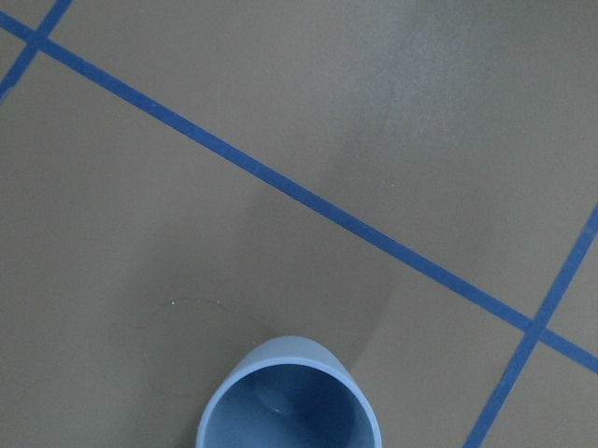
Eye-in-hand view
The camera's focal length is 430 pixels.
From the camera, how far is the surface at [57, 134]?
It's 29.6 cm away.
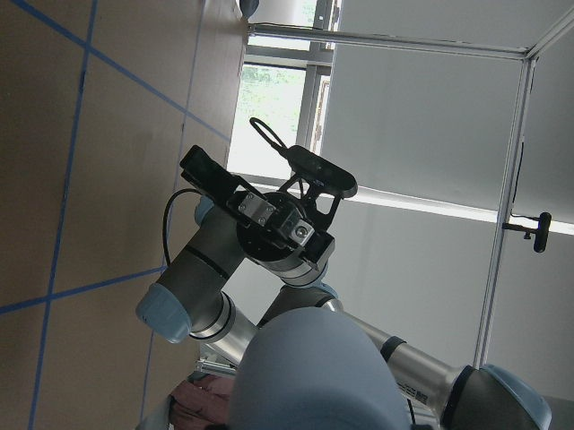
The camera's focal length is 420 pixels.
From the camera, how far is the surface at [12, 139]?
It's 53.6 cm away.
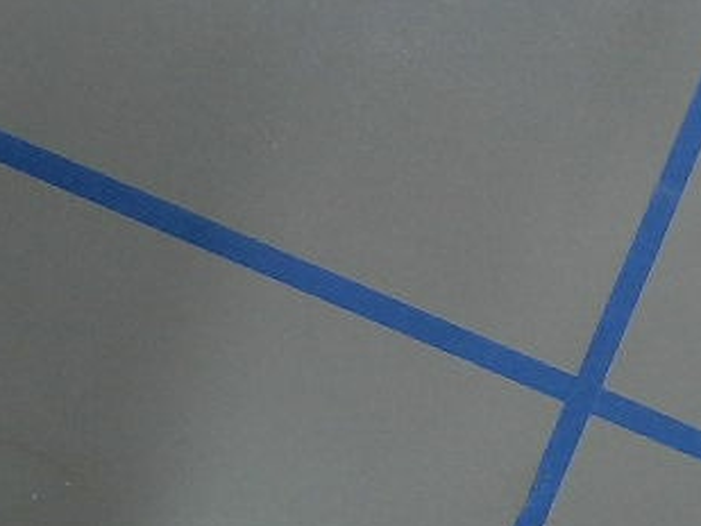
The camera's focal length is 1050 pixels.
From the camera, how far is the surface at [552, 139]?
It's 36.9 cm away.
